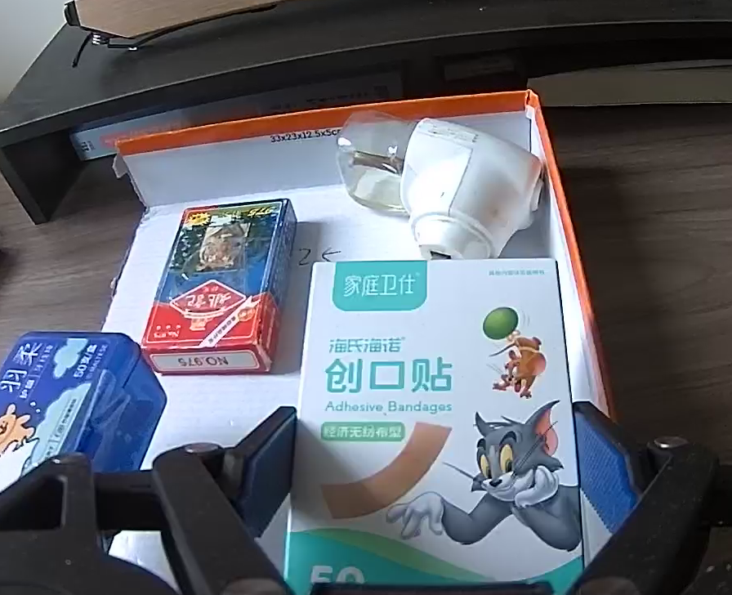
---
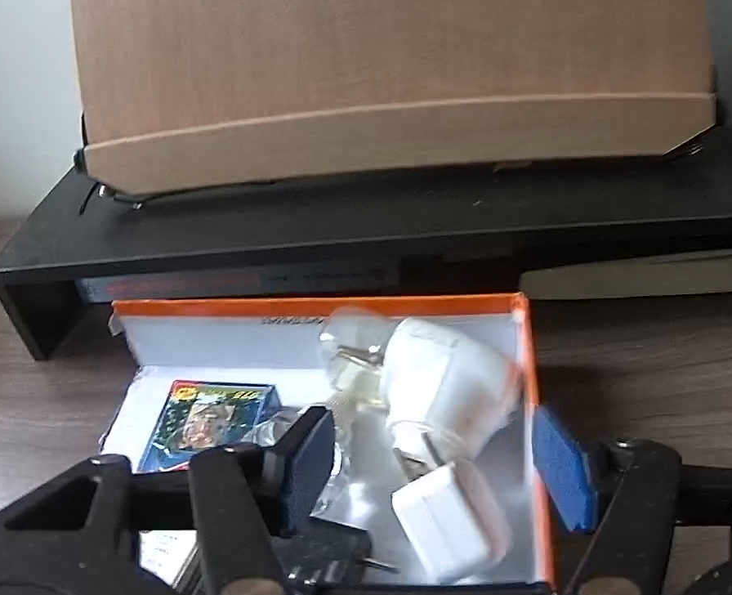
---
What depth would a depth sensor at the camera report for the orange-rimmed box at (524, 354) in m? ~0.260m
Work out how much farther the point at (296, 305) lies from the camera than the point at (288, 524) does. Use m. ~0.213m
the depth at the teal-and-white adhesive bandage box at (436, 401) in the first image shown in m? ~0.133m
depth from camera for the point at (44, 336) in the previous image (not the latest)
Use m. ~0.195m
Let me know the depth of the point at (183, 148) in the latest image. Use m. ~0.337m
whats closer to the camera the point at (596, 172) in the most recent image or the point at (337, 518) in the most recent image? the point at (337, 518) in the most recent image
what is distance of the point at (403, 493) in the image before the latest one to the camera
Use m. ~0.123m
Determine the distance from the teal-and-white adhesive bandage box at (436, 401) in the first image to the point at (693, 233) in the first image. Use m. ~0.201m
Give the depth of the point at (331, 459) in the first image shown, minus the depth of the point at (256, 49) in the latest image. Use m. -0.193m
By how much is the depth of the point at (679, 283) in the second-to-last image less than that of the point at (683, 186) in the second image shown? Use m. 0.045m
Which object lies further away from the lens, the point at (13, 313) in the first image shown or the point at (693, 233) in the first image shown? the point at (13, 313) in the first image shown
